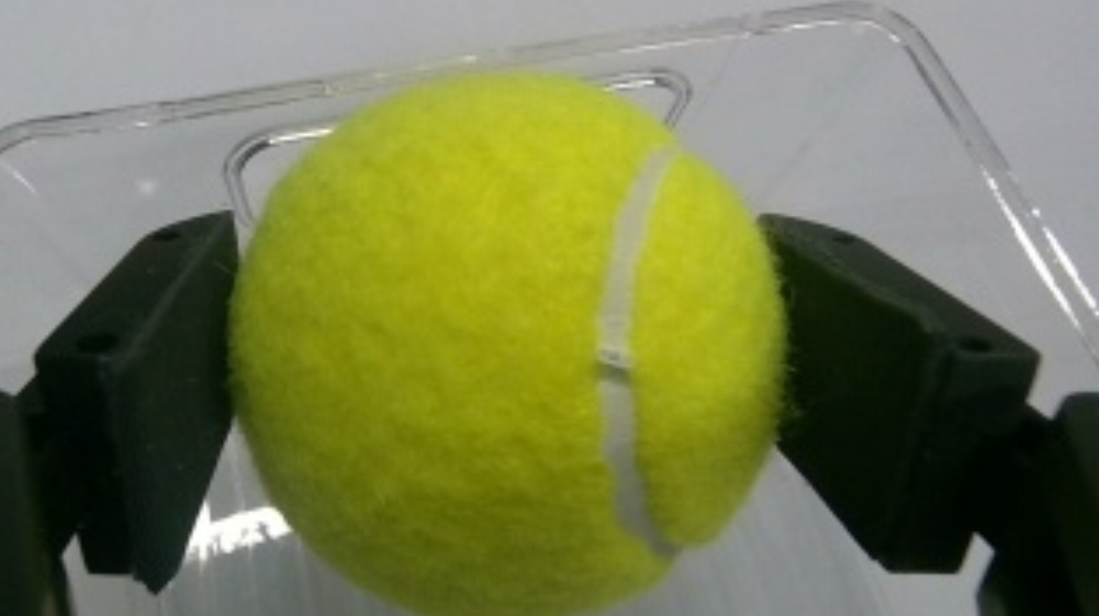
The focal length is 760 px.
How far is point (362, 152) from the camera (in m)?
0.087
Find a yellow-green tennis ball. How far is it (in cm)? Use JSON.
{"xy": [509, 313], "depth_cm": 7.7}
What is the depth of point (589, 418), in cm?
7.8
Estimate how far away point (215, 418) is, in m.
0.097
